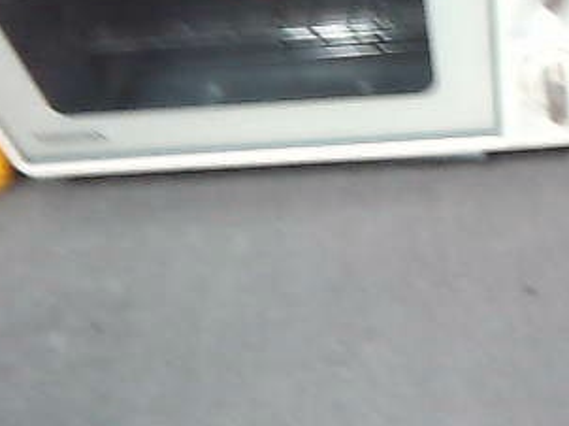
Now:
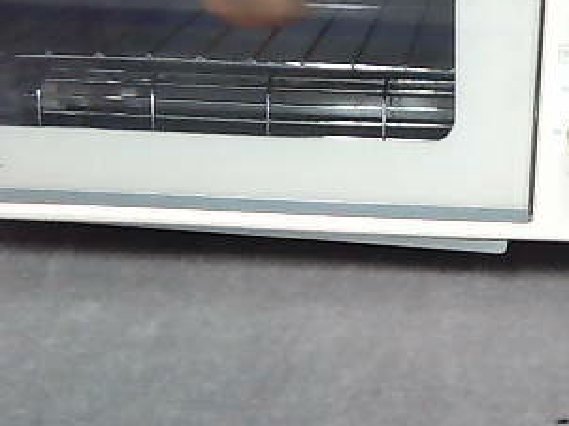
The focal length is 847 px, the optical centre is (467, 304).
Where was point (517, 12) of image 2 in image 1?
[473, 11]
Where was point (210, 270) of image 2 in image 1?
[269, 185]
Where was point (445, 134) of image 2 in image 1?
[429, 87]
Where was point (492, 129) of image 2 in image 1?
[464, 82]
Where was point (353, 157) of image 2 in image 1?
[364, 108]
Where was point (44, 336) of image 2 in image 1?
[174, 260]
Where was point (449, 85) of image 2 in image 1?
[426, 52]
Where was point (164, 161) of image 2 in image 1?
[226, 123]
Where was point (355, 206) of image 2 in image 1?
[369, 138]
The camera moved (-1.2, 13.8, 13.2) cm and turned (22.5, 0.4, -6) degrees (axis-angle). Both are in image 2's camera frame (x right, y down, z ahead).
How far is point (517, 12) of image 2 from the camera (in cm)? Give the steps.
Match in image 1: (473, 11)
Lens distortion: small
Corrected for the turn = (473, 11) rotated by (-22.5, -0.4, 6) degrees = (479, 356)
Parallax in y = 356 - 12 = 344 px
Pixels from centre = 356 - 304 = 52 px
Depth = (focal length * move down - pixels from centre * move ahead) / parallax = (847 * 13.8 - 52 * 13.2) / 344 = (11688.6 - 686.4) / 344 = 11002.2 / 344 = 32.0 cm
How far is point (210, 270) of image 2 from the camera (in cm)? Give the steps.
Match in image 1: (269, 185)
Lens distortion: small
Corrected for the turn = (269, 185) rotated by (-22.5, -0.4, 6) degrees = (255, 501)
Parallax in y = 501 - 270 = 231 px
Pixels from centre = 501 - 304 = 197 px
Depth = (focal length * move down - pixels from centre * move ahead) / parallax = (847 * 13.8 - 197 * 13.2) / 231 = (11688.6 - 2600.4) / 231 = 9088.2 / 231 = 39.3 cm
